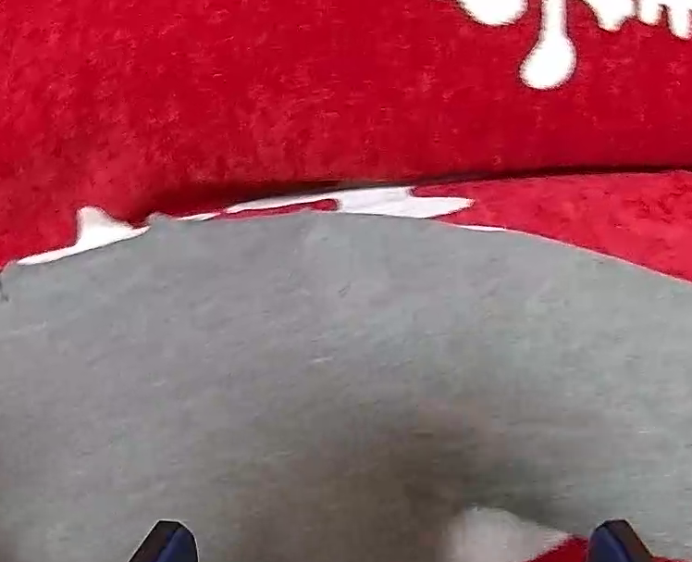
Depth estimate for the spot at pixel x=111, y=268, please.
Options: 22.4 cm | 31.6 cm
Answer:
31.6 cm
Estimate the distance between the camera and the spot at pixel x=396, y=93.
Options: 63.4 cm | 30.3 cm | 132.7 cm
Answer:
30.3 cm
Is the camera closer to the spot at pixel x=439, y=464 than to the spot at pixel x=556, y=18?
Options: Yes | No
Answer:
Yes
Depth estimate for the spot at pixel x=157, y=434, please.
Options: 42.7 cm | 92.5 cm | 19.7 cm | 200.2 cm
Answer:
19.7 cm
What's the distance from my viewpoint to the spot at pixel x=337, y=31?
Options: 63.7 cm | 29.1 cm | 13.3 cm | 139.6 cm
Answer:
29.1 cm
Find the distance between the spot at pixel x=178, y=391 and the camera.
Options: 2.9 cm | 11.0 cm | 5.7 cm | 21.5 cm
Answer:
21.5 cm
